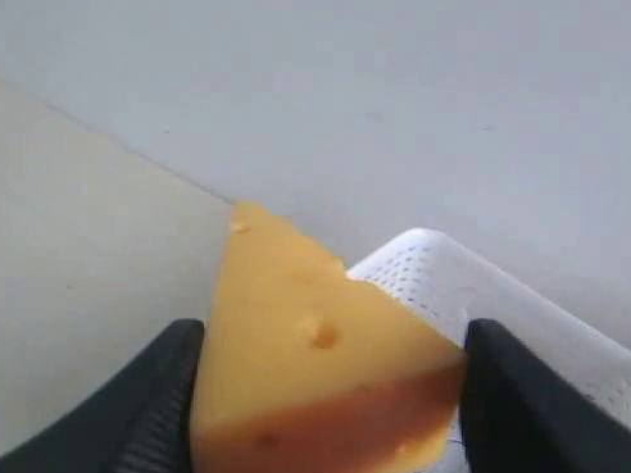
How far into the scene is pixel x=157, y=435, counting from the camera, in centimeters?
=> 9.5 cm
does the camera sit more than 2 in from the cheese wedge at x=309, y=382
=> yes
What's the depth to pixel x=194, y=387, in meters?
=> 0.110 m
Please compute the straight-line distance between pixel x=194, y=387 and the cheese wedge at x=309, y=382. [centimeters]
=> 2.0 cm
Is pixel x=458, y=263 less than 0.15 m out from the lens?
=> no
